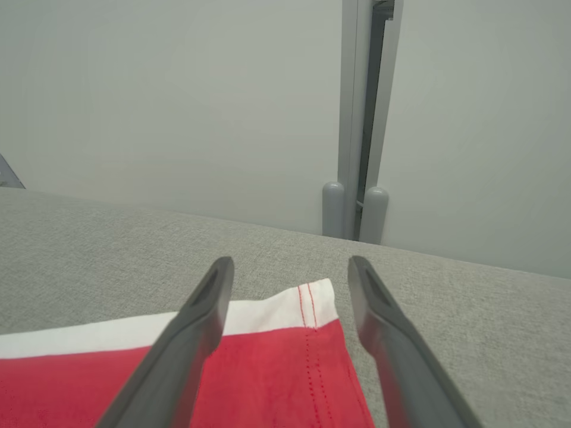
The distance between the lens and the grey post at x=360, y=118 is 449 millimeters.
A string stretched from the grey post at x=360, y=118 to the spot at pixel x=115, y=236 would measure 363 millimeters.
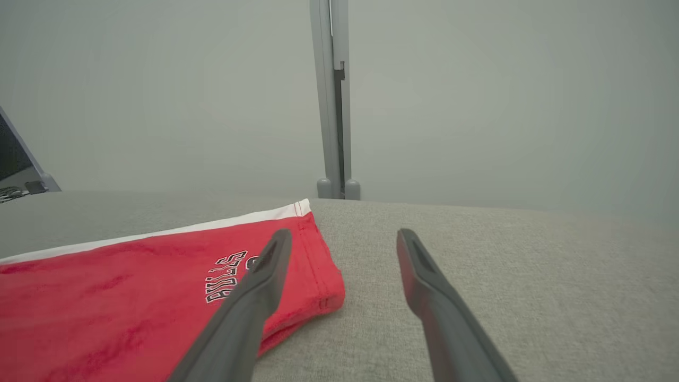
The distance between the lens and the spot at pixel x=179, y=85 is 610 millimeters.
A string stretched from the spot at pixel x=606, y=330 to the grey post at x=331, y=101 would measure 558 millimeters.
